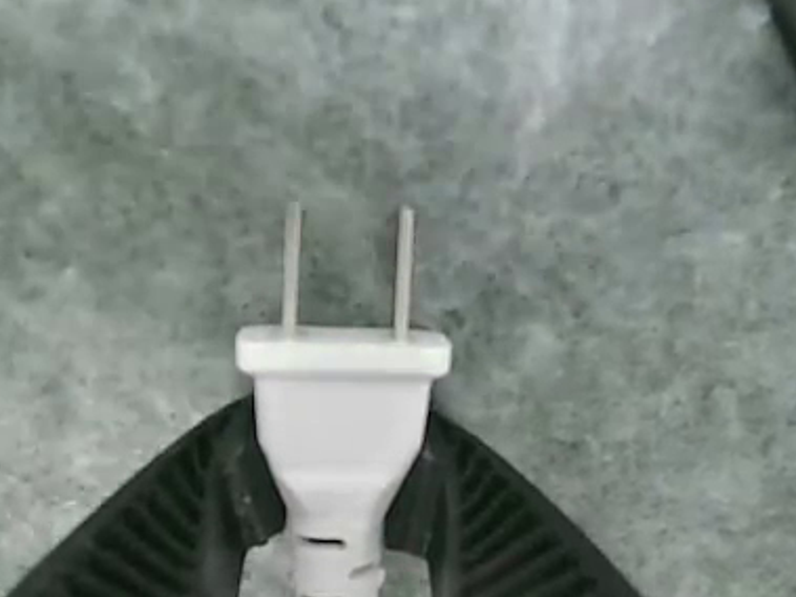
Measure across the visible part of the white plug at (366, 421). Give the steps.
Real size ≈ 1.9 cm
Edges: (262, 444), (426, 408)
Size in the image = sqrt((426 - 262)^2 + (444 - 408)^2) = 168 px
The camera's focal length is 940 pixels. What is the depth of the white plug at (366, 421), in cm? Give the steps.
Depth = focal length * real size / size in the image = 940 * 1.9 / 168 = 10.6 cm
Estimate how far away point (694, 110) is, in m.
0.112
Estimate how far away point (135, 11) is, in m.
0.106
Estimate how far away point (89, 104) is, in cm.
10.8
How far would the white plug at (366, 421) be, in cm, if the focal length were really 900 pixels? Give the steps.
Depth = focal length * real size / size in the image = 900 * 1.9 / 168 = 10.2 cm
